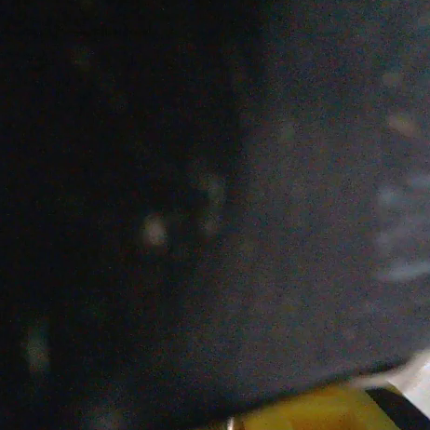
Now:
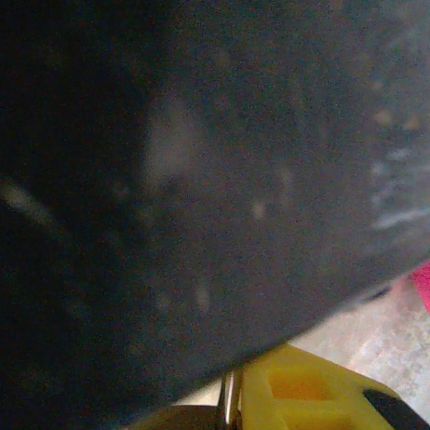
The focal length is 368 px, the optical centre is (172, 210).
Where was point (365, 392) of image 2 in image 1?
on the gripper
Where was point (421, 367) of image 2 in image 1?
out of view
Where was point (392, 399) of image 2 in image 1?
on the gripper
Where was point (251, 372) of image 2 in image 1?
on the gripper
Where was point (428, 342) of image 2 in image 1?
out of view
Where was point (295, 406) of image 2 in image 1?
on the gripper
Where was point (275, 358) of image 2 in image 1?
on the gripper
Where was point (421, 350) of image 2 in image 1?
out of view
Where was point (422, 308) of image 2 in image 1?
out of view
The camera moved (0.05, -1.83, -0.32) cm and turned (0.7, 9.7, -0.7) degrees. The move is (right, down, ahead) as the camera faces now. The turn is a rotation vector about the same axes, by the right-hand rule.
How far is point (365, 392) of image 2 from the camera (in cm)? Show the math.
Match in image 1: it moves with the camera, so can't triangulate
Estimated depth ≈ 6.1 cm
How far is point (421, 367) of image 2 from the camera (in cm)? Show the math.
Match in image 1: out of view, so can't triangulate
Estimated depth ≈ 37.7 cm
